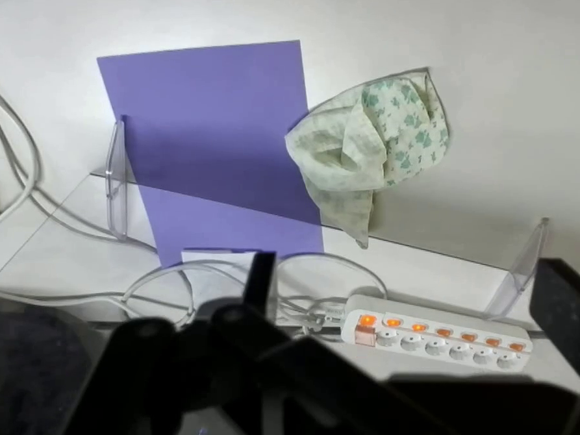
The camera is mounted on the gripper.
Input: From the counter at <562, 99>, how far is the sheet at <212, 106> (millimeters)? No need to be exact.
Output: approx. 450 millimeters
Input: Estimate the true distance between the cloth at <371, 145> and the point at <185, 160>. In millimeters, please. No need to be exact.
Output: approx. 264 millimeters
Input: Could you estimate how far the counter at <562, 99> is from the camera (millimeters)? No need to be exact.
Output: approx. 585 millimeters
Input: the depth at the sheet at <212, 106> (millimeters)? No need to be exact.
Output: approx. 635 millimeters
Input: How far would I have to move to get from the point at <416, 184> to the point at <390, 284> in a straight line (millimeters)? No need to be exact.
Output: approx. 184 millimeters
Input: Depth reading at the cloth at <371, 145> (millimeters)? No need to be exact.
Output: approx. 589 millimeters
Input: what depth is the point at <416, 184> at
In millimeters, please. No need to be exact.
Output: approx. 666 millimeters
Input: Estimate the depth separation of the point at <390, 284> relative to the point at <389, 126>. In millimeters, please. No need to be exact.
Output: approx. 169 millimeters
